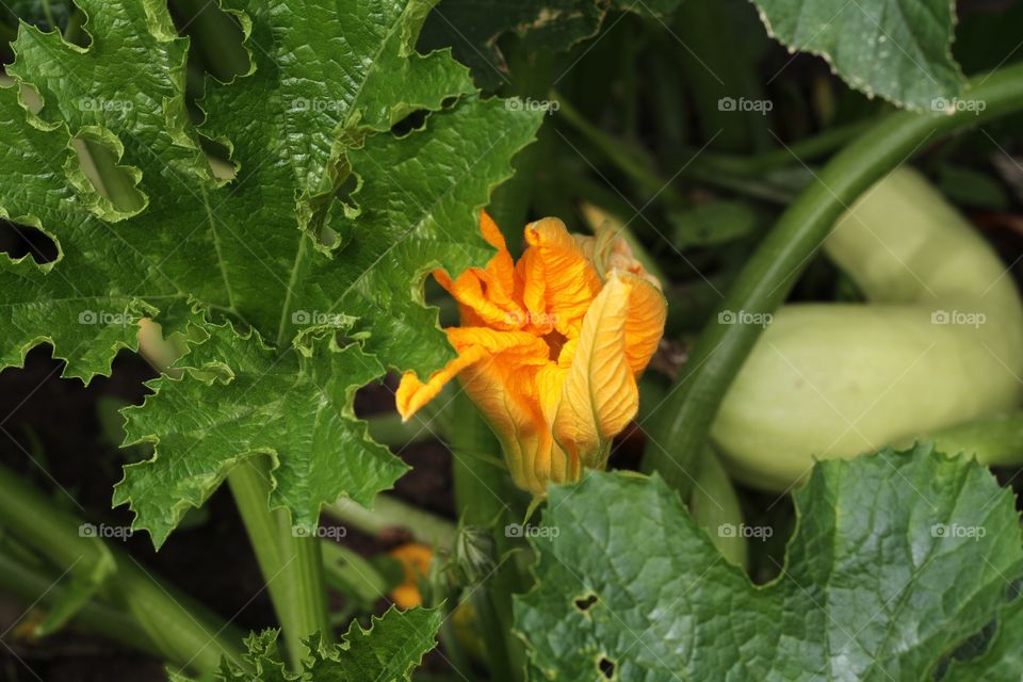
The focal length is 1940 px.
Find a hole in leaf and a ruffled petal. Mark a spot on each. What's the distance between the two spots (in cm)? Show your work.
Hole in leaf: pixel (109, 176), depth: about 75.8 cm
Ruffled petal: pixel (599, 377), depth: about 67.5 cm
Gap across the image: about 20.2 cm
Depth gap = 75.8 - 67.5 = 8.3 cm
Straight-line distance = sqrt(gap across the image^2 + depth gap^2) = sqrt(20.2^2 + 8.3^2) = 21.8 cm
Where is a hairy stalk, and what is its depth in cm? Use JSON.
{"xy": [282, 559], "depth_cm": 78.0}
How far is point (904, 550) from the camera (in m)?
0.709
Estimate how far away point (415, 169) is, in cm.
67.3
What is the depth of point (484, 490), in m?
0.850
